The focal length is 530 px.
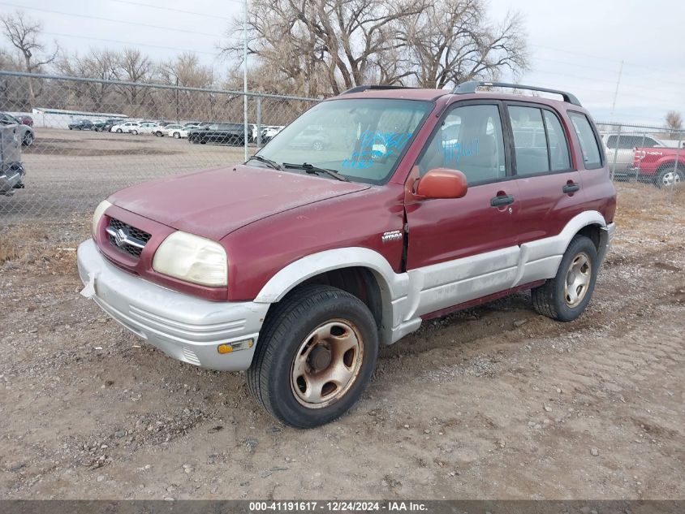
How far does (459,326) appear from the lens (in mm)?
4595

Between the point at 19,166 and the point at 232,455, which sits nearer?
the point at 232,455

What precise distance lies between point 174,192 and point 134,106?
568 centimetres

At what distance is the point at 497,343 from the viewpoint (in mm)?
4302

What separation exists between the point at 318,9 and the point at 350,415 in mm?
36688

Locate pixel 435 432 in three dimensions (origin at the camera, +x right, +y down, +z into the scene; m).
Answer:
(0.54, 1.01, 3.05)

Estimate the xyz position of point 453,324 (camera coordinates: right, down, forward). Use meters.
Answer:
(0.97, 0.59, 4.64)

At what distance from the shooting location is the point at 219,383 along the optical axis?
11.4ft

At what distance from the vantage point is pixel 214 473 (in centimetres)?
264

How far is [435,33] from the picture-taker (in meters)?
36.8

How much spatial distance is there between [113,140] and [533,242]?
29.4 feet

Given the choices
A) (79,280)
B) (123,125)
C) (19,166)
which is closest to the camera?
(79,280)

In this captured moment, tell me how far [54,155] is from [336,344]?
349 inches

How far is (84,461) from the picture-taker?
2690mm

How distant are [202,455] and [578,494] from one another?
191 cm

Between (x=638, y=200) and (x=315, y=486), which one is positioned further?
(x=638, y=200)

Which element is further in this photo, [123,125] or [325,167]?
[123,125]

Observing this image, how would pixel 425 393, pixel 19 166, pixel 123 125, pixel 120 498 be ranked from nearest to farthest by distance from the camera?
1. pixel 120 498
2. pixel 425 393
3. pixel 19 166
4. pixel 123 125

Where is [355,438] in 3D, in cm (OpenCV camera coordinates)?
(8, 102, 297)

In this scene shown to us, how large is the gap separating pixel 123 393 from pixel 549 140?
3.71 metres

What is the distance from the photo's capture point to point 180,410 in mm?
3173

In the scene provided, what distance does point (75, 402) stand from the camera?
3.19 meters

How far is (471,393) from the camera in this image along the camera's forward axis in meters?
3.49
